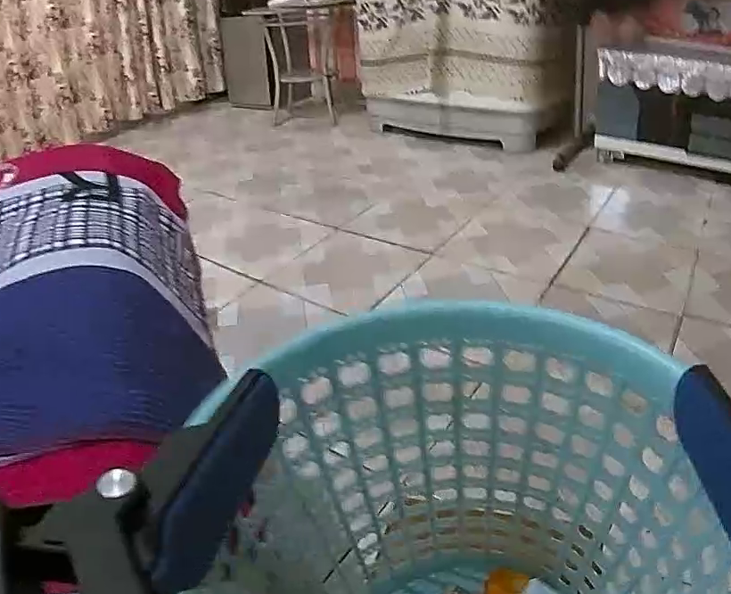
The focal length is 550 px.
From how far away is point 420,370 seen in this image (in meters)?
0.31

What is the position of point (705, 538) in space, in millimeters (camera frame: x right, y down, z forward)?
(146, 118, 199)

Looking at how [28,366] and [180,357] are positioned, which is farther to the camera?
[180,357]

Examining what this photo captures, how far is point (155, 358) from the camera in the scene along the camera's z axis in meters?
0.31

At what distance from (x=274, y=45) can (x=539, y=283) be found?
2.05 m

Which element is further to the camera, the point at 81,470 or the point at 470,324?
the point at 470,324

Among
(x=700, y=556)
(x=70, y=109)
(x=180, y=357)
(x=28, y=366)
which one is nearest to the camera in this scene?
(x=700, y=556)

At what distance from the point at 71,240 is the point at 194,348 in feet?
0.44

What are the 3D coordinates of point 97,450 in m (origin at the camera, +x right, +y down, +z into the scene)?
(-0.128, 0.074, 0.230)

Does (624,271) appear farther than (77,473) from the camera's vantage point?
Yes

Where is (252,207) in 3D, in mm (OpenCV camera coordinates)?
(-358, -270, 1686)

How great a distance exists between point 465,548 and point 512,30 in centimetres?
169.9

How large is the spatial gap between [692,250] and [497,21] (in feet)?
3.30

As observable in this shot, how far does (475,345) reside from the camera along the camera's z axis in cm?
30.1

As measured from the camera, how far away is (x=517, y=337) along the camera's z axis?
290mm

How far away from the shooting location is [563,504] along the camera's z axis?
324mm

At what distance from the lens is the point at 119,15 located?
2.34 meters

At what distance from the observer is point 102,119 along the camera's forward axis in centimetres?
253.0

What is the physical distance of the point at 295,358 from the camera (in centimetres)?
28.1

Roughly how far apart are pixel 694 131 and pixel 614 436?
1.66 m

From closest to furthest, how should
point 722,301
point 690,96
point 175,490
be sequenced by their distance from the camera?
point 175,490, point 722,301, point 690,96

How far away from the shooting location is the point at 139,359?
298 mm

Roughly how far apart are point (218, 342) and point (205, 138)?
5.160 feet
